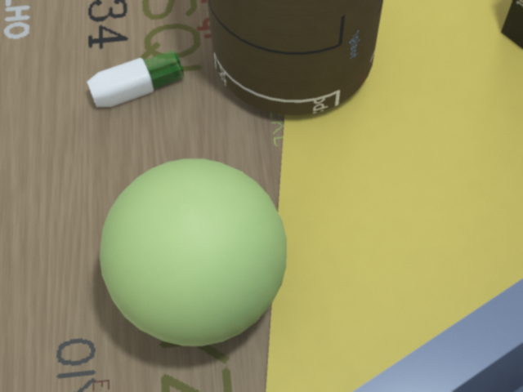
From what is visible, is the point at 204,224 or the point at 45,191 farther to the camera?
the point at 45,191

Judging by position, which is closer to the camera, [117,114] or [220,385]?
[220,385]

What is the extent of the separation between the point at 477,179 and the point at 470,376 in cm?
17.3

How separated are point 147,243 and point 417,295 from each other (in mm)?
114

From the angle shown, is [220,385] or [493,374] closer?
[493,374]

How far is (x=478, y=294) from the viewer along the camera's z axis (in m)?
0.32

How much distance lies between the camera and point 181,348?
31.1cm

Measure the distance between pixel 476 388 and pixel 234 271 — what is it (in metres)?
0.09

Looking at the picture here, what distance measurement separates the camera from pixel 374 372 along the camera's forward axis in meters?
0.30

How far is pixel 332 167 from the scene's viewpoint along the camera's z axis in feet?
1.14

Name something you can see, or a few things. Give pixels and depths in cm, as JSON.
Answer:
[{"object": "plug", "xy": [134, 78], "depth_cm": 35.5}]

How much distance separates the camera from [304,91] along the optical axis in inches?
13.25

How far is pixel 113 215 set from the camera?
27.8 centimetres

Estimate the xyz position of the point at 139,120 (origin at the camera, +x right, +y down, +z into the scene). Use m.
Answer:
(-0.054, -0.033, 0.361)

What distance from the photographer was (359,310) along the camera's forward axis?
0.32 metres

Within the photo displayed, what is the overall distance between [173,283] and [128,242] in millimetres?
21

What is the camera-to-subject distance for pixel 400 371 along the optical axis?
0.18 m

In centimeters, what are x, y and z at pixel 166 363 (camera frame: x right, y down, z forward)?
(-3.6, 6.3, 30.8)
